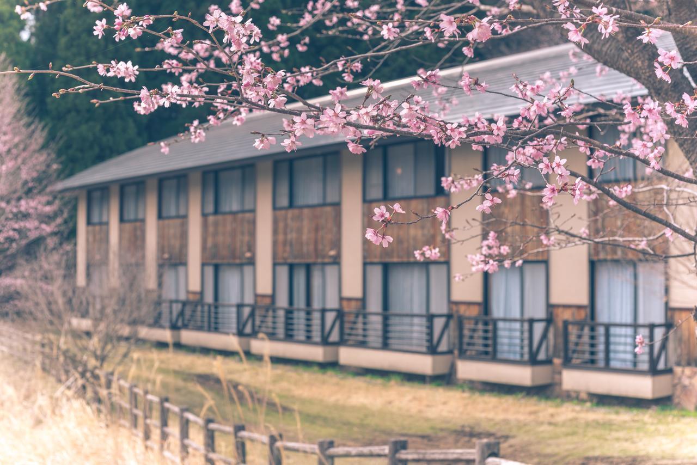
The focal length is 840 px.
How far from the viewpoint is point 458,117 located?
1888cm

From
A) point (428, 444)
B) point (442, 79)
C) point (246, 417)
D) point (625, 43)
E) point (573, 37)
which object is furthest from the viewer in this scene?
point (442, 79)

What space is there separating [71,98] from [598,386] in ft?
95.4

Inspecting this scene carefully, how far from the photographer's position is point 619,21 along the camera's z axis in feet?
18.1

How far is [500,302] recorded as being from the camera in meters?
18.9

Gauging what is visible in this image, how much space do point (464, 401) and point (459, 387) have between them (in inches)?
54.3

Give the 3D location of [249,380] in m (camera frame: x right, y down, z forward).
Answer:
(-2.47, 3.67, 20.89)

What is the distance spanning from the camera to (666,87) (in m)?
6.23

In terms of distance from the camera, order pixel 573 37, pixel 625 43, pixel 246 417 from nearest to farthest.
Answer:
pixel 573 37
pixel 625 43
pixel 246 417

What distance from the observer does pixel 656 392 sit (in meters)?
15.5

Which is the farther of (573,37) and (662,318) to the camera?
(662,318)

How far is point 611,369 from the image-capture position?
1611cm

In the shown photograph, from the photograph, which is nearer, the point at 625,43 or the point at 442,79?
the point at 625,43

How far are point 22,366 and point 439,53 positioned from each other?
2674cm

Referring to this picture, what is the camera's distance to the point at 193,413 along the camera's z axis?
53.7ft

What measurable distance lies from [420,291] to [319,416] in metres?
5.36

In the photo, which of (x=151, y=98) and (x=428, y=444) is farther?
(x=428, y=444)

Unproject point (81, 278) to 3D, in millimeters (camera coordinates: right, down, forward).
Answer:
(-11006, 1900, 34719)

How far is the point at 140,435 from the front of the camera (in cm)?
1115

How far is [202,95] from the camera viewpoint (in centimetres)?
505

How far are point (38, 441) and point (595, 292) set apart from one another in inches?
442

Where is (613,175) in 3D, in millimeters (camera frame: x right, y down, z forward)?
(5312, -1141, 16859)

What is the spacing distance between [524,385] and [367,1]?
43.6ft
